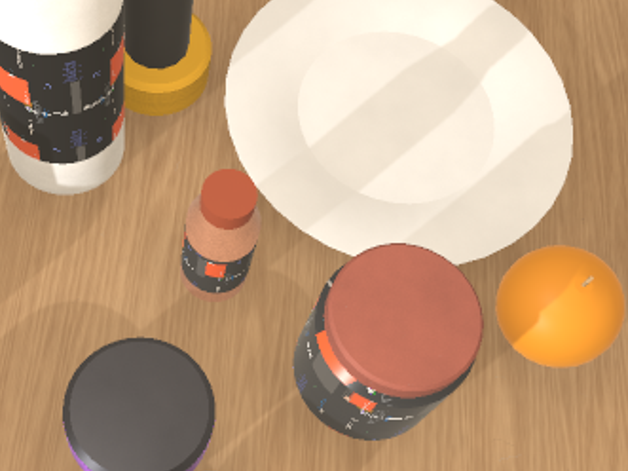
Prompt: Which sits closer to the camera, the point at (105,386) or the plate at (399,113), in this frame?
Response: The point at (105,386).

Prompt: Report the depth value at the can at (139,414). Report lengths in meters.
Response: ~0.520 meters.

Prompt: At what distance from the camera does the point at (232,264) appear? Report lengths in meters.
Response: ~0.545 meters.

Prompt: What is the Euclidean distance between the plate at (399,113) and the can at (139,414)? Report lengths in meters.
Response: ~0.283 meters.

